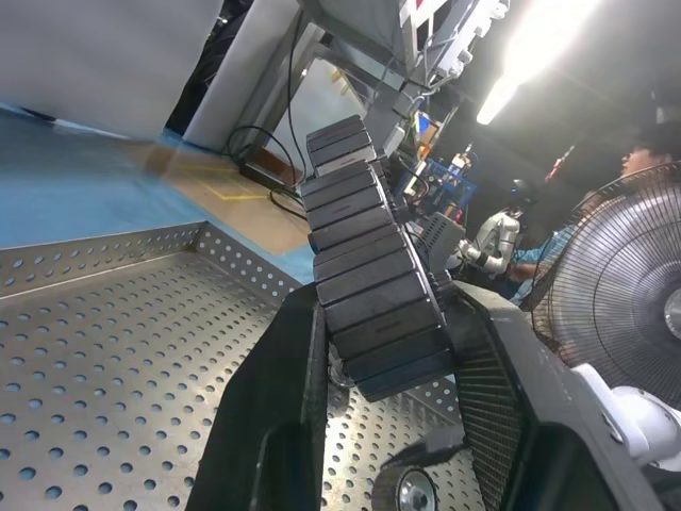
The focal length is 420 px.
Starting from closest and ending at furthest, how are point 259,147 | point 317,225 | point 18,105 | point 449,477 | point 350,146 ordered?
1. point 317,225
2. point 350,146
3. point 449,477
4. point 18,105
5. point 259,147

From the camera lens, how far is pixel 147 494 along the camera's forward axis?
19.6 cm

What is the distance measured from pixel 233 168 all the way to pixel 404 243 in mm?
1014

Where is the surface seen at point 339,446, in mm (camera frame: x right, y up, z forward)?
(1, -142, 310)

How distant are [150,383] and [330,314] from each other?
0.719ft

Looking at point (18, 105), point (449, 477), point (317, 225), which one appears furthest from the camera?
point (18, 105)

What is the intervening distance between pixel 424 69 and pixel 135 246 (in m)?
0.801

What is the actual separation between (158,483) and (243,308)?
0.219 m

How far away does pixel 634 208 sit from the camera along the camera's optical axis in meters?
0.758

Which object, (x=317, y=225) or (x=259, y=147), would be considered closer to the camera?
(x=317, y=225)

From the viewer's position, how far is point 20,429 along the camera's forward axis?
188 mm

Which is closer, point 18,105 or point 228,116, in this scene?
point 18,105

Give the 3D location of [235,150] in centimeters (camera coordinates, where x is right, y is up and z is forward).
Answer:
(-26.6, 27.5, 107.7)

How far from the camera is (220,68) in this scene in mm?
877

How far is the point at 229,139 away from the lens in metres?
1.063

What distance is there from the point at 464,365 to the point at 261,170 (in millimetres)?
1014

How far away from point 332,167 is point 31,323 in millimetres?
224

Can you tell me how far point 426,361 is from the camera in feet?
0.282

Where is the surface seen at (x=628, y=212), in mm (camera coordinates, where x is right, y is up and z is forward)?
(537, 83, 761)

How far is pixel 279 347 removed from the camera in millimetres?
71

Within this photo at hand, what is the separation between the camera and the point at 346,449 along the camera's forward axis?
30.8cm

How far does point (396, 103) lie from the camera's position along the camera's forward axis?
967 millimetres

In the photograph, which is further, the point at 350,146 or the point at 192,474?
the point at 192,474
